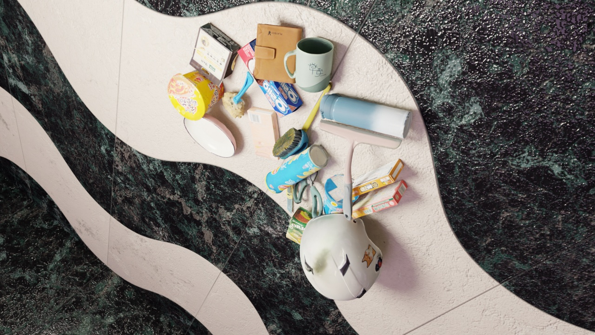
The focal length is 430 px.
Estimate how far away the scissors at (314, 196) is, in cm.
127.4
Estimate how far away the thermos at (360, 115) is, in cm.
100.7
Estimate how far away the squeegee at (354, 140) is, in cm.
107.6
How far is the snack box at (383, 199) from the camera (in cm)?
112.9
